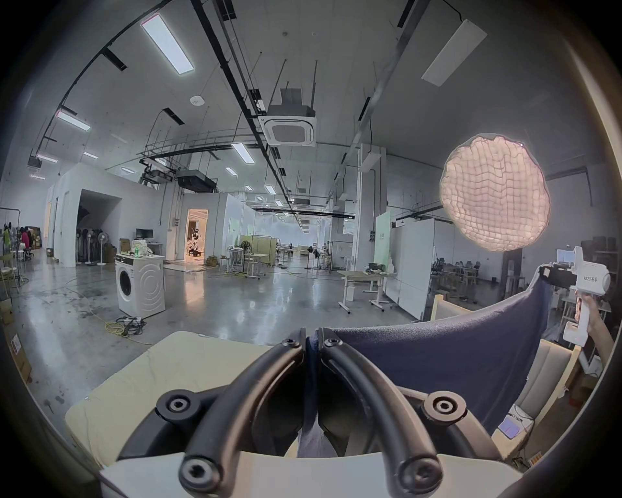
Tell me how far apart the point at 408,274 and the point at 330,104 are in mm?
4963

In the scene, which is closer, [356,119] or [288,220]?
[356,119]

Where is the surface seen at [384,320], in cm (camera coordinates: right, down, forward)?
(125.7, 122.7, 288.1)

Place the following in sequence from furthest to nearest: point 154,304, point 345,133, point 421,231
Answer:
1. point 345,133
2. point 421,231
3. point 154,304

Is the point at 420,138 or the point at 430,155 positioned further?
the point at 430,155

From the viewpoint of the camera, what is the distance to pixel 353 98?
3.86m

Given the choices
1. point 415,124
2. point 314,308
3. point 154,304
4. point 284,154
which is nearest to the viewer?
point 154,304

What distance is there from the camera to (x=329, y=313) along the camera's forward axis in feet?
10.61

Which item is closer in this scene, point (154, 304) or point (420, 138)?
point (154, 304)

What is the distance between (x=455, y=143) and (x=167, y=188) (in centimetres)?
1125.4

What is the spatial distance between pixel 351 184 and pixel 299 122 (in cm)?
517.8

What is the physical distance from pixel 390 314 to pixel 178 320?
3581 mm

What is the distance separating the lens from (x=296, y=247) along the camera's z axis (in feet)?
25.09

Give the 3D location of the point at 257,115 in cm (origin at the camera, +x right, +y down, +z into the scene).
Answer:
(-99.1, -245.5, 270.7)

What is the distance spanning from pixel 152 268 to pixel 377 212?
659.3 cm

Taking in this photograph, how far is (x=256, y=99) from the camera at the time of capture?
3984 millimetres

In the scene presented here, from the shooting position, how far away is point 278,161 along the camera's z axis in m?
7.99

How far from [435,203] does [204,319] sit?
10.50m

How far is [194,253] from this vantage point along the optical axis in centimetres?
690.0

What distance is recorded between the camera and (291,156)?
24.500 ft

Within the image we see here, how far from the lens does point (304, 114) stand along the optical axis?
8.484 feet

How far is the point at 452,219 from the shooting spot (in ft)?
3.83

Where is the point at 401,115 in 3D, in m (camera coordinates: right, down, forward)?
(2.665, -3.937, 4.066)
